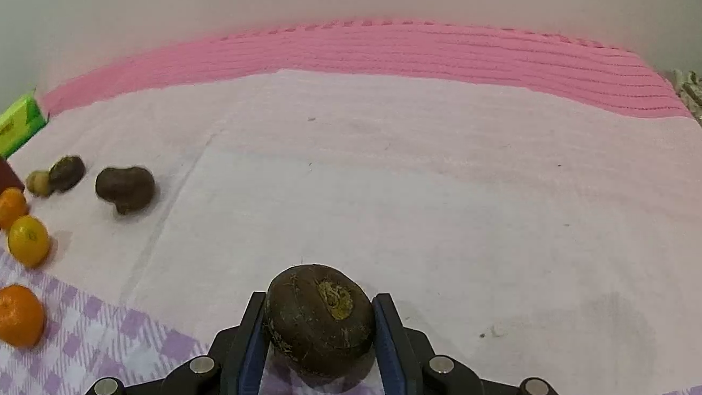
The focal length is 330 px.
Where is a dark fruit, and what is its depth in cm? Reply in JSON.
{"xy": [318, 326], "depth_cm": 9.8}
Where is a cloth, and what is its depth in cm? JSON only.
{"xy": [430, 187], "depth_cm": 17.1}
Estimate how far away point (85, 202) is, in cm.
21.3
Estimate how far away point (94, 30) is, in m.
0.432
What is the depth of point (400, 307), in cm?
13.0
